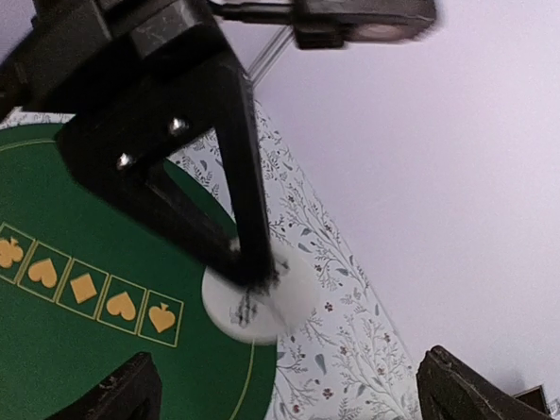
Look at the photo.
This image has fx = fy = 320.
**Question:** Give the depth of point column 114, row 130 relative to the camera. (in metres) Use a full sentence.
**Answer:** From the lens, point column 114, row 130 is about 0.088 m away.

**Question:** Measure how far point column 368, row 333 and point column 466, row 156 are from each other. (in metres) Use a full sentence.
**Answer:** Point column 368, row 333 and point column 466, row 156 are 0.337 m apart.

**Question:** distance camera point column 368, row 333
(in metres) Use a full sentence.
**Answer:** From where the picture was taken, point column 368, row 333 is about 0.506 m away.

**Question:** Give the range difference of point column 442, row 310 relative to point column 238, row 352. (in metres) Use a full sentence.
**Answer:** Along the optical axis, point column 442, row 310 lies beyond point column 238, row 352 by 0.147 m.

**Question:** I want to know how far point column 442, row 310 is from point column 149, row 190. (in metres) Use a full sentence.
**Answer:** The straight-line distance between point column 442, row 310 and point column 149, row 190 is 0.543 m.

